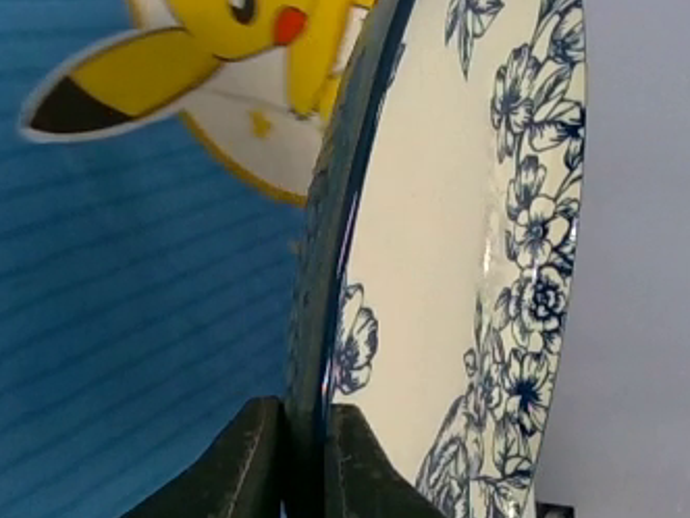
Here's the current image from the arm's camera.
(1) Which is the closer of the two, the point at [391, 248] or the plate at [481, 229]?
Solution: the point at [391, 248]
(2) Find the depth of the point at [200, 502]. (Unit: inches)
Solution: around 3.6 in
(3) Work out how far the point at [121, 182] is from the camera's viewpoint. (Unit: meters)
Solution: around 0.289 m
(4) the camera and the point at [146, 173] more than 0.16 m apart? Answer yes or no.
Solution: yes
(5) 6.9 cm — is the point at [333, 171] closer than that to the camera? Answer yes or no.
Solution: no
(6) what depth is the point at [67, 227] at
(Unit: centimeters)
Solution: around 26.7 cm
